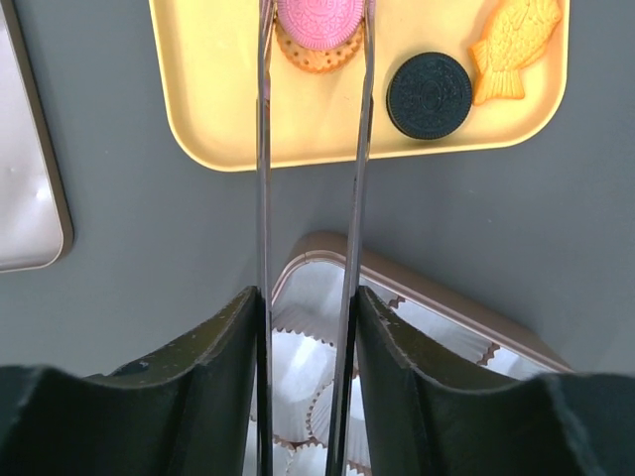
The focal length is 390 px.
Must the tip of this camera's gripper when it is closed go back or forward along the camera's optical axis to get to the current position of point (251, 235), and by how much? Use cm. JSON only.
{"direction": "forward", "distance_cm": 9.7}

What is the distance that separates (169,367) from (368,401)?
0.203 feet

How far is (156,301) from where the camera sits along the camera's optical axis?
25.9 centimetres

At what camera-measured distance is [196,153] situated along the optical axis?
0.226m

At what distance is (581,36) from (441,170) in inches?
4.10

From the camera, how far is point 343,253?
0.201 metres

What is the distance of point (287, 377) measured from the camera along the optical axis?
237 millimetres

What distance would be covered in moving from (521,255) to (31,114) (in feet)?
1.017

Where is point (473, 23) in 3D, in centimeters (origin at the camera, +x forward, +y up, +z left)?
(21.3, 12.1, -8.6)

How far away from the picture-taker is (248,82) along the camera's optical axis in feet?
0.735

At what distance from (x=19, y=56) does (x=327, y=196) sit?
197 mm

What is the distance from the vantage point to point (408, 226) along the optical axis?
24.2 centimetres

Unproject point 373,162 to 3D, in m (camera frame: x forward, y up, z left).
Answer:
(0.234, 0.048, -0.034)

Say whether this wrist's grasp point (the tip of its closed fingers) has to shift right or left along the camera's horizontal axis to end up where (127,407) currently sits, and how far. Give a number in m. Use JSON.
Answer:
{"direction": "left", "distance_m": 0.018}

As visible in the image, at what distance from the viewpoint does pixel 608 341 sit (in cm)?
25.5

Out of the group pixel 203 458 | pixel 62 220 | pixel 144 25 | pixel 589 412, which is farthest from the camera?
pixel 62 220

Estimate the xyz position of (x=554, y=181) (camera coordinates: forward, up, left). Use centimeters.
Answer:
(23.2, 3.6, -14.3)

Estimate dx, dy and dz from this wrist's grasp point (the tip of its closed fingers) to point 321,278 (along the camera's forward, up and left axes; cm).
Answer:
(8.3, -0.2, -0.6)

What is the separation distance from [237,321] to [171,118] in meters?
0.159

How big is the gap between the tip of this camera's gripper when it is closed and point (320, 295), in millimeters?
86

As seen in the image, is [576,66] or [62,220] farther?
[62,220]

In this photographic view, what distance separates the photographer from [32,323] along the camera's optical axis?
26.5 cm

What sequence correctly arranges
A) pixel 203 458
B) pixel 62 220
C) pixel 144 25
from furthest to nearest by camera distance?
pixel 62 220
pixel 144 25
pixel 203 458

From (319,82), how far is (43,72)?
16.5cm

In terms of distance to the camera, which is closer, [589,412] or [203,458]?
[589,412]

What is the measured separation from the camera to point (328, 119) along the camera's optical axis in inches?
8.93

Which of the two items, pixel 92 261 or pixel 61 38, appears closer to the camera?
pixel 61 38
